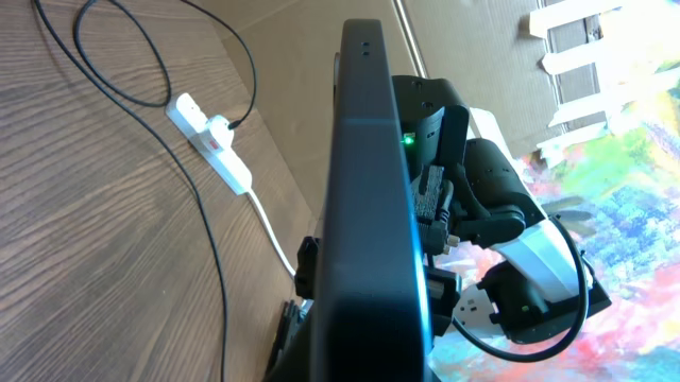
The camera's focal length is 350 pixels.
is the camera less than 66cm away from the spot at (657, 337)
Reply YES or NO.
NO.
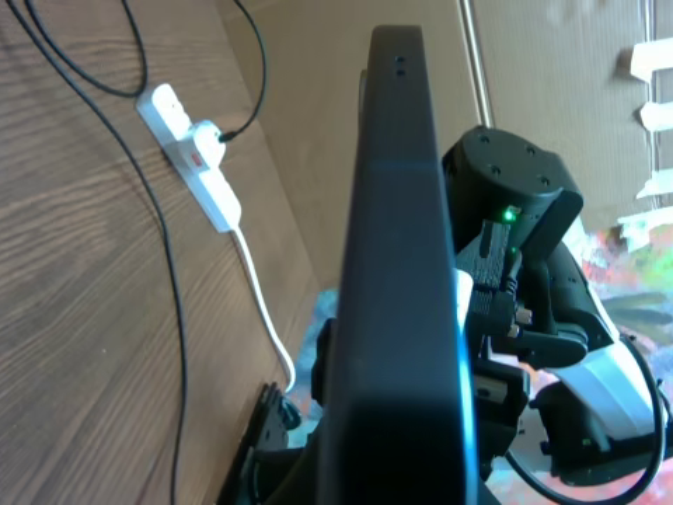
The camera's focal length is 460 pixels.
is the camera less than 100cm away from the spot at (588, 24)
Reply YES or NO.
YES.
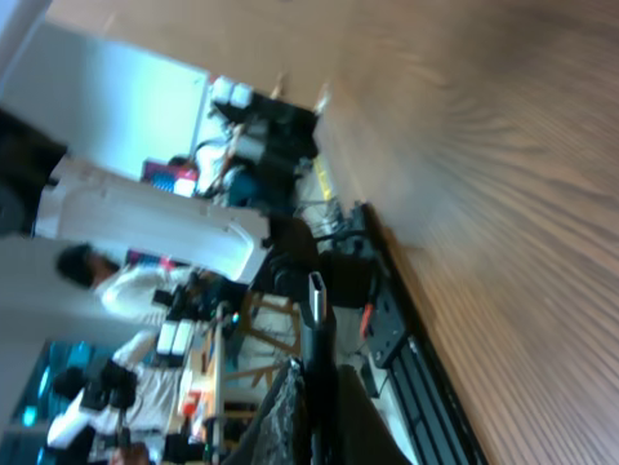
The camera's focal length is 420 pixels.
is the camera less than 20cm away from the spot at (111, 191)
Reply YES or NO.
NO.
